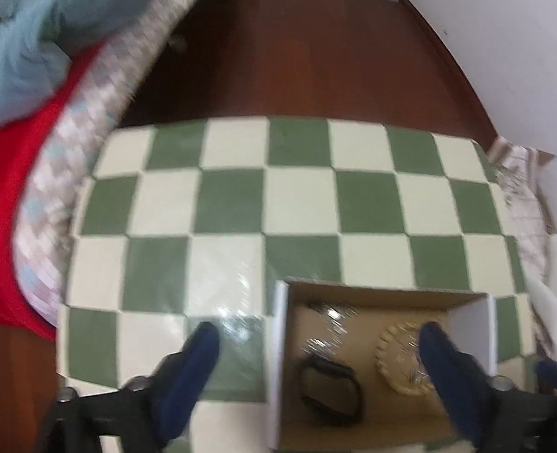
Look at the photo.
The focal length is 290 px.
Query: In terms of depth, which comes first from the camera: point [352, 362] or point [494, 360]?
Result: Point [494, 360].
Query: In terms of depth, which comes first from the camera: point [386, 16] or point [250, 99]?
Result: Point [250, 99].
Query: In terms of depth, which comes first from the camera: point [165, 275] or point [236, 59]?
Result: Point [165, 275].
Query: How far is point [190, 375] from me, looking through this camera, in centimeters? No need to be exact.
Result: Roughly 8 centimeters.
